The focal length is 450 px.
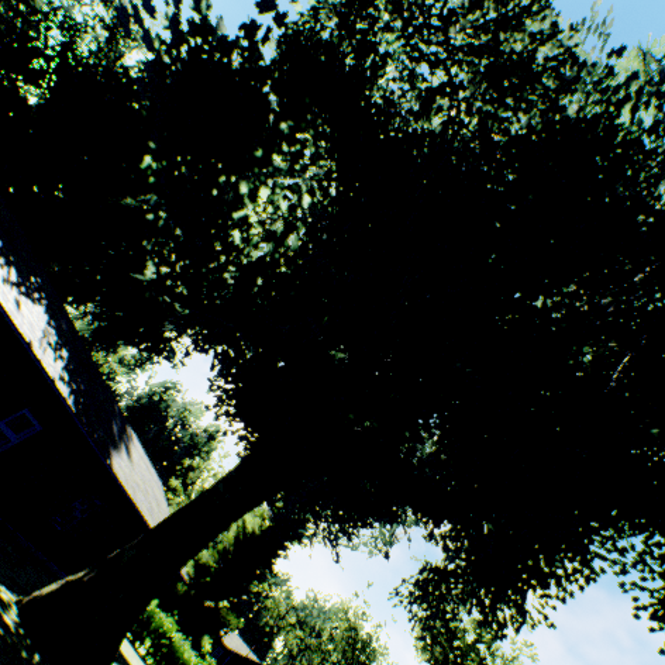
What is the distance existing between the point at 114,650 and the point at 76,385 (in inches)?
331

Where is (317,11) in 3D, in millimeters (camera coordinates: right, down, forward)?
(-317, -9598, 14702)

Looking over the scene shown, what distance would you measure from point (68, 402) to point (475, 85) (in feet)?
60.8

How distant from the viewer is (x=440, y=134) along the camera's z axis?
16.2 m

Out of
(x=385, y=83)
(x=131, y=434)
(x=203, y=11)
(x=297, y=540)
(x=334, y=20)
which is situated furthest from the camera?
(x=297, y=540)

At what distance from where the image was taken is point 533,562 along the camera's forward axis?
56.9ft

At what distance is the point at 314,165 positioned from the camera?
13.4 metres

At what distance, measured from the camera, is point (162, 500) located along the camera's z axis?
25.6 m

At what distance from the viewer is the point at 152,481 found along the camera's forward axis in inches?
978

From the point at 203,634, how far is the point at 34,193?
3840 cm

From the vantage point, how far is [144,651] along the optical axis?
82.6ft

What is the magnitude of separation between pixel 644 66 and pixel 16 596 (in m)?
26.9

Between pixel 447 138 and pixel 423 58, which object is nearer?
pixel 423 58

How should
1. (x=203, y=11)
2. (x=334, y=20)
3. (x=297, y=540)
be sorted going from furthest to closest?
(x=297, y=540) → (x=334, y=20) → (x=203, y=11)

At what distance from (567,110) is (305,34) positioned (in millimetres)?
9700

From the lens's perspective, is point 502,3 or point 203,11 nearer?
point 203,11

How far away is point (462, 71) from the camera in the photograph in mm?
17071

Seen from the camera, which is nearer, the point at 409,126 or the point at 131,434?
the point at 409,126

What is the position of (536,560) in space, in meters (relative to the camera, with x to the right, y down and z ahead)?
(8.57, 9.56, 17.34)

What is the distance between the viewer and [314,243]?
17.3m

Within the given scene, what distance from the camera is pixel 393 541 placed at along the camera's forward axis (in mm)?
26526

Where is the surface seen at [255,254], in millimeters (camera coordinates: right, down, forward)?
(-2796, -2872, 17907)

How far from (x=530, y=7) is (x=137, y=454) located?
81.3 feet
